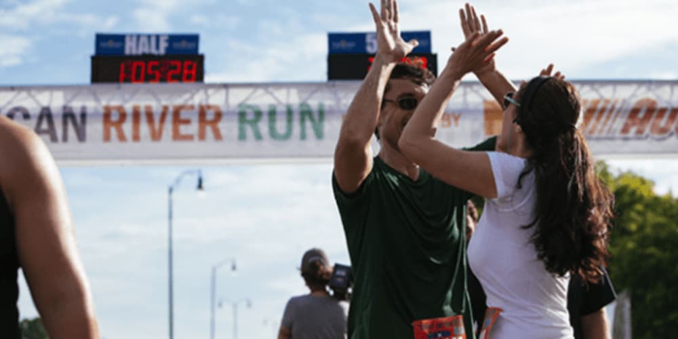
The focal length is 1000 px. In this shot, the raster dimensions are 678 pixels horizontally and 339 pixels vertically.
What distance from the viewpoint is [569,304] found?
4.84m

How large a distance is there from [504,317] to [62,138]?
1903 cm

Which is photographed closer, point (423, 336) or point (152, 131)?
point (423, 336)

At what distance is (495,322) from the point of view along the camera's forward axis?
372 cm

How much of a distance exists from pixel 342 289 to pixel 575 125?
15.8 ft

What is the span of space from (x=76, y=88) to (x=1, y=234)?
20650 mm

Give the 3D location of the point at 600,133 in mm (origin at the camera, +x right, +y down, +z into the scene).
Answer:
(5691, -790, 21781)

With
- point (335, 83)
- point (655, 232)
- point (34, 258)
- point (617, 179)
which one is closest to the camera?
point (34, 258)

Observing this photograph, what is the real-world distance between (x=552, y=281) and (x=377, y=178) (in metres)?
0.81

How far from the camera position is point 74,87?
21.9m

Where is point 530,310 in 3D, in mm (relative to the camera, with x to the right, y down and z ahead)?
(699, 513, 3648)

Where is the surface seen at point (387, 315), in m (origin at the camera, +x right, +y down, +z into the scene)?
(0.19, 0.57, 3.89)

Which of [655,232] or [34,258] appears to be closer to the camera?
[34,258]

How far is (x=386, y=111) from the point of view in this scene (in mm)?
4293

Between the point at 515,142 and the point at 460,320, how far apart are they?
74cm

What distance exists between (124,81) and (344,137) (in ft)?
60.6

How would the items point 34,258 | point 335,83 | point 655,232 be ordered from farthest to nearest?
point 655,232
point 335,83
point 34,258

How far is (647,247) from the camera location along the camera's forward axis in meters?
45.0

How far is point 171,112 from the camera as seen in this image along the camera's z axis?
21703 mm

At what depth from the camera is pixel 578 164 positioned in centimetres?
369

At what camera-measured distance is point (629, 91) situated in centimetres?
2228

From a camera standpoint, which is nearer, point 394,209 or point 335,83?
point 394,209

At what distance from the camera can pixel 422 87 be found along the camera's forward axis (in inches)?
172
